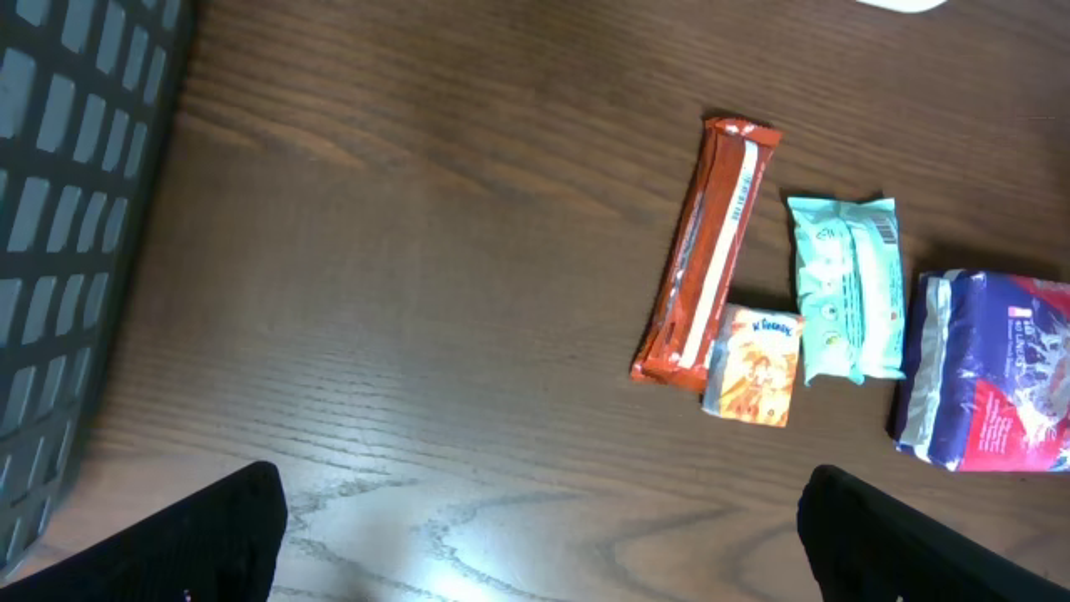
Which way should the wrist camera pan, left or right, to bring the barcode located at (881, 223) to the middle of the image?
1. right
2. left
1. right

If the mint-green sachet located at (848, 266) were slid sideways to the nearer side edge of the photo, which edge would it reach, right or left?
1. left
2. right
2. right

